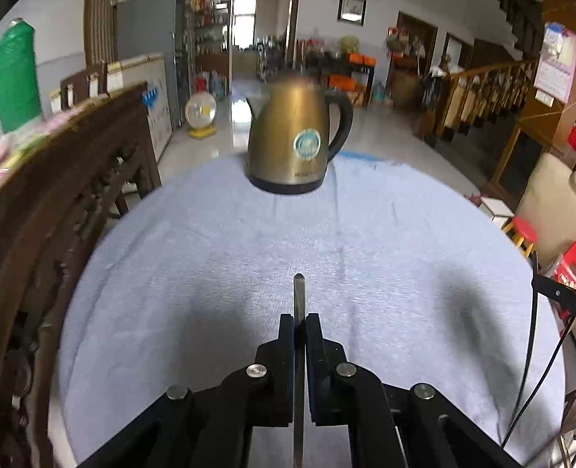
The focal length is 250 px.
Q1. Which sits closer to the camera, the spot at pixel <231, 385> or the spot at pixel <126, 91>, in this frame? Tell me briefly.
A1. The spot at pixel <231, 385>, it seems.

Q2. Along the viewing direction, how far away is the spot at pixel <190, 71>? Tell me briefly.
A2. 260.0 cm or so.

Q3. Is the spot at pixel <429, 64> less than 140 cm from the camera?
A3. No.

